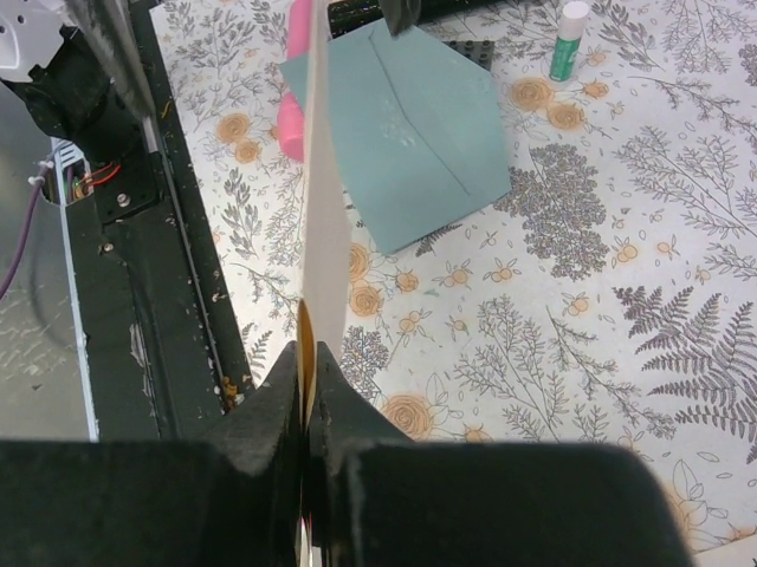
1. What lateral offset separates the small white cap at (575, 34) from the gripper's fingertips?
Right 21.8 cm.
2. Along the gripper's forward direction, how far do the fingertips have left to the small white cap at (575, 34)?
34.6 cm.
